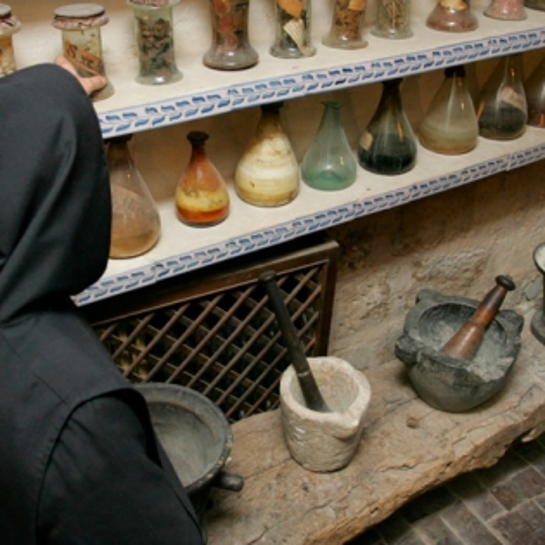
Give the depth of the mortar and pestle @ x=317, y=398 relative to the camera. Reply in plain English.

Depth: 1.85 m.

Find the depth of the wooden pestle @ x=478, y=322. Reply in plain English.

1.99 m, roughly.

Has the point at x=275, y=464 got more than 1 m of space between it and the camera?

Yep.

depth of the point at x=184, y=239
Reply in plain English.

I'd say 1.74 m.

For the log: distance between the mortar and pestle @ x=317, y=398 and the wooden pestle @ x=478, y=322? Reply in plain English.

Approximately 0.40 m.

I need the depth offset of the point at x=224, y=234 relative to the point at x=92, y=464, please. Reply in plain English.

My estimate is 0.67 m.

